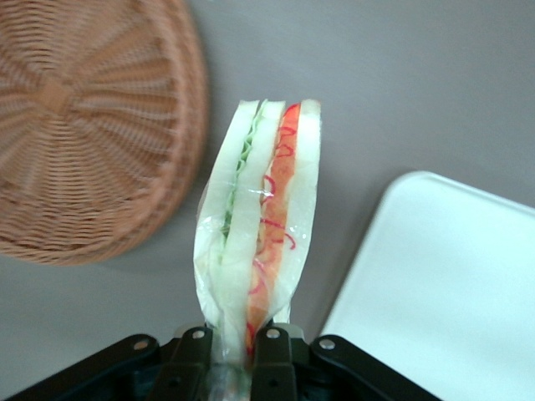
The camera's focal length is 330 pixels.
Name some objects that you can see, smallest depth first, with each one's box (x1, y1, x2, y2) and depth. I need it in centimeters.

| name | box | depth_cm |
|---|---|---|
| brown wicker basket | [0, 0, 207, 265] | 29.1 |
| white tray | [323, 172, 535, 401] | 33.0 |

